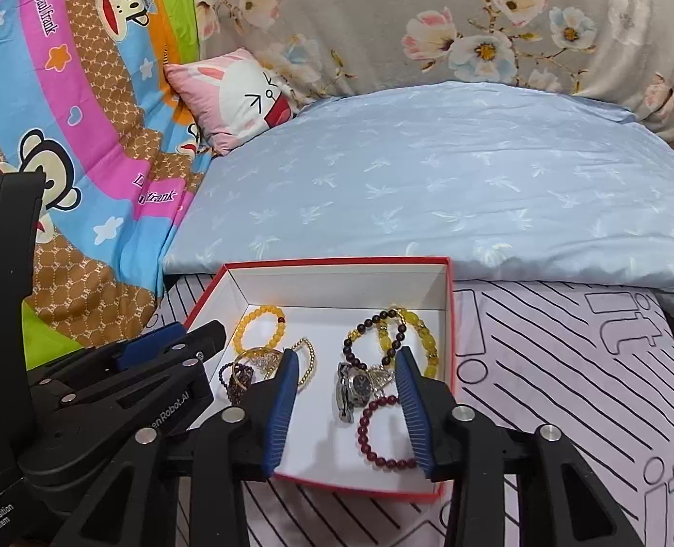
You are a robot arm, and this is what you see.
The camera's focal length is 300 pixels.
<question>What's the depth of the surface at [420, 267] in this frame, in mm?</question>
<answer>Somewhere near 249 mm.</answer>
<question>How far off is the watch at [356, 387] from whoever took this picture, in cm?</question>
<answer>The camera is 22.4 cm from the watch at [356, 387].</answer>
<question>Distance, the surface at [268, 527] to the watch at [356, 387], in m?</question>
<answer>About 0.136 m.</answer>
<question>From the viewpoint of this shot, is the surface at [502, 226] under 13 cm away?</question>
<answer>No</answer>
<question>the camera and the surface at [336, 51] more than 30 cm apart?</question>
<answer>Yes</answer>
